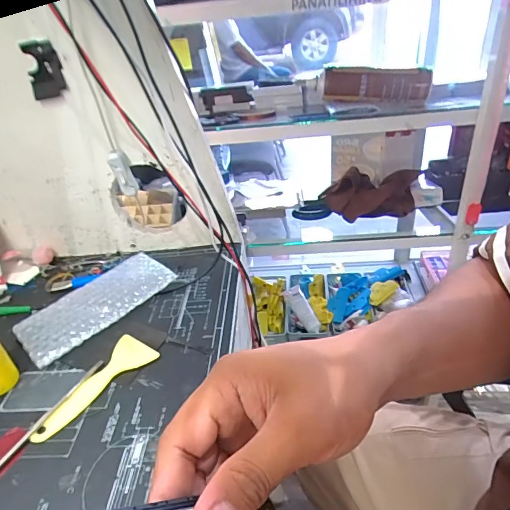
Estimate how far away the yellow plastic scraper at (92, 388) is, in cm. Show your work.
Edges: (30, 441), (154, 349)
Physical size ≈ 14.9 cm
Size in pixels = √((154 − 30)² + (441 − 349)²) = 154 px
Focal length ≈ 400 px
Distance = focal length × physical size / size in pixels = 400 × 14.9 / 154 = 38.7 cm
